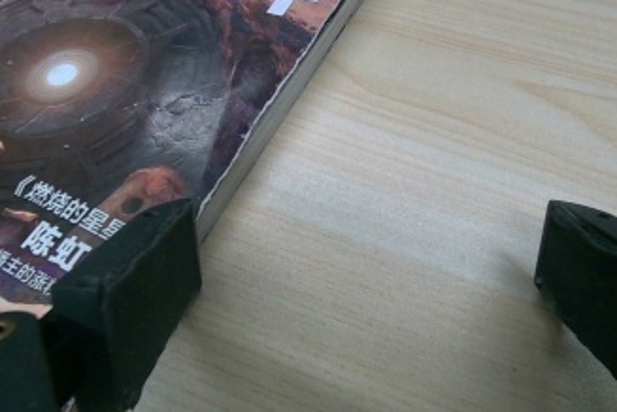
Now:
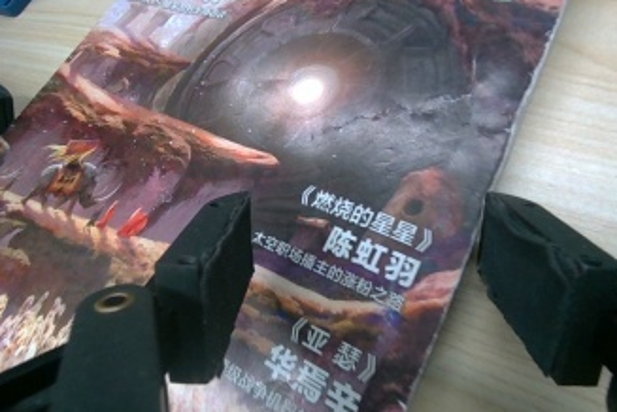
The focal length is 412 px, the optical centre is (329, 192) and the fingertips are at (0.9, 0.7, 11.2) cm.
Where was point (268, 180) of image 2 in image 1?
out of view
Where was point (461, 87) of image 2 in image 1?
[214, 90]
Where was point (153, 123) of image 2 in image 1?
out of view
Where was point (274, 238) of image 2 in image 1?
out of view
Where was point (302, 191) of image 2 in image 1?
[19, 181]
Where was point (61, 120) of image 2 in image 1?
out of view
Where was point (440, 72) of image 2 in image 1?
[199, 73]
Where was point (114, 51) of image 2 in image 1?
out of view
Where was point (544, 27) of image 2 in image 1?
[300, 44]
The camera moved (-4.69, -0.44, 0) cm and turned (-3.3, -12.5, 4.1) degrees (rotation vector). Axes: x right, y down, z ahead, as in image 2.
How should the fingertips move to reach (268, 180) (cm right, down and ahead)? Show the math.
Match in image 1: out of view, so can't triangulate
Depth by eye ~ 12.1 cm
Right of the camera = (x - centre x) * depth / focal length = (268 - 329) * 12.1 / 412 = -1.8 cm
Down from the camera = (y - centre y) * depth / focal length = (180 - 192) * 12.1 / 412 = -0.4 cm
From the fingertips = (right, down, depth) - fingertips = (-1.8, -0.4, 12.1) - (0.9, 0.7, 11.2) = (-2.7, -1.1, 0.9) cm
Between the fingers? maybe
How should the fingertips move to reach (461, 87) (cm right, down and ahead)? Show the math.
Match in image 1: (214, 90)
Lens distortion: small
With the camera's turn undone = (214, 90) rotated by (3.3, 12.5, -4.1) degrees = (298, 74)
Shift in x = 298 - 461 = -163 px
Pixels from centre = 298 - 329 = -31 px
Depth = (focal length * move right - pixels from centre * move ahead) / shift = (412 * (-4.69) - (-31) * 0) / (-163) = (-1932.28 - 0) / (-163) = -1932.28 / (-163) = 11.9 cm
Right of the camera = (x - centre x) * depth / focal length = (461 - 329) * 11.9 / 412 = 3.8 cm
Down from the camera = (y - centre y) * depth / focal length = (87 - 192) * 11.9 / 412 = -3.0 cm
From the fingertips = (right, down, depth) - fingertips = (3.8, -3.0, 11.9) - (0.9, 0.7, 11.2) = (2.9, -3.7, 0.7) cm
Between the fingers? no
